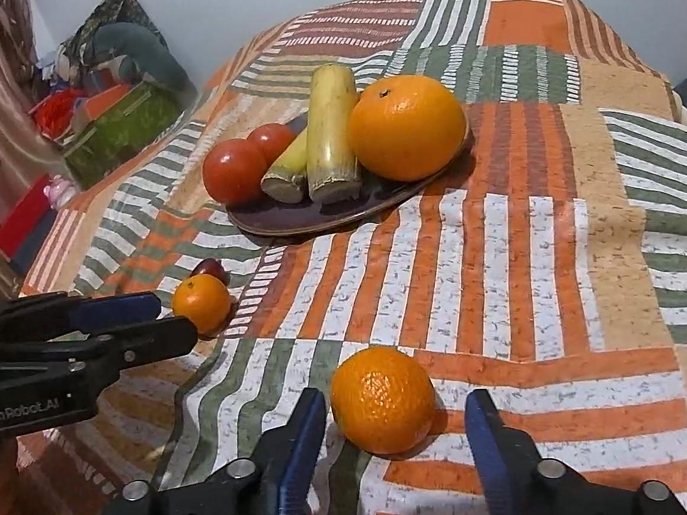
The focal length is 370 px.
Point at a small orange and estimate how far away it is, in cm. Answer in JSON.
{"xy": [381, 392], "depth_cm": 11.1}
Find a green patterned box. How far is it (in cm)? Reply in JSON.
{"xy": [144, 114], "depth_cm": 110.9}
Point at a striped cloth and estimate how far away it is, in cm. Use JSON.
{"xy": [592, 272], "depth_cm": 16.2}
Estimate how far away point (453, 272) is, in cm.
17.6
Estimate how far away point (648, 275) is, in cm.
15.0
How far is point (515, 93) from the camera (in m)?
0.314
